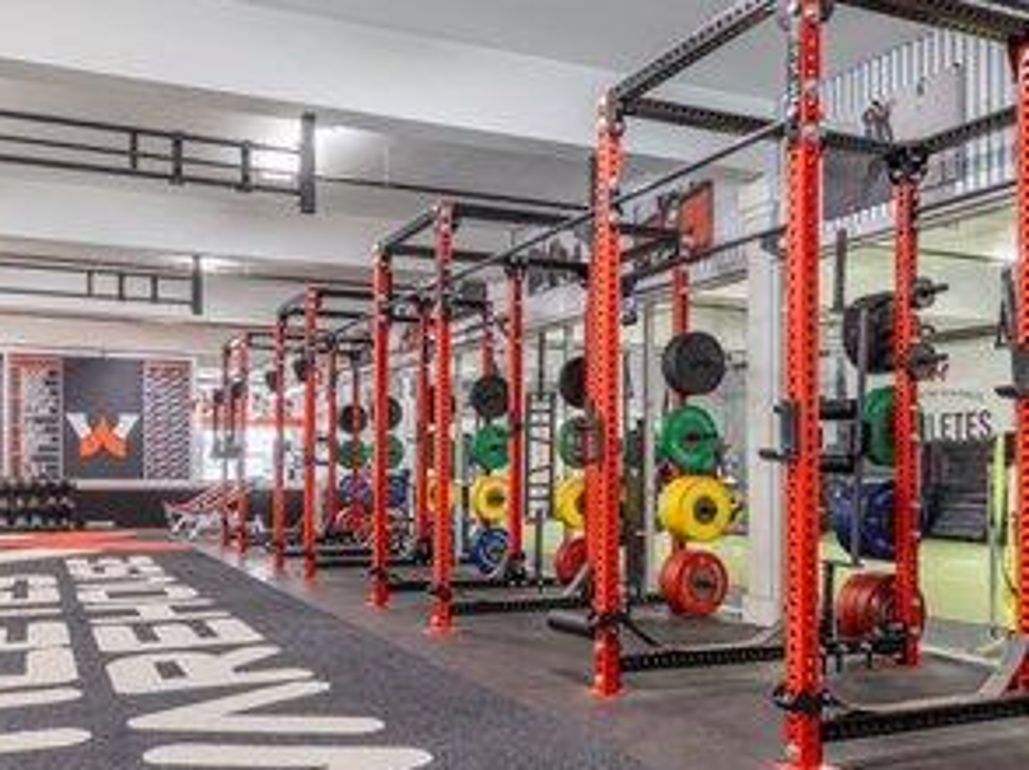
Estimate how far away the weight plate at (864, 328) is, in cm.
422.7
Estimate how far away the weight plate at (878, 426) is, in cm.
440.6
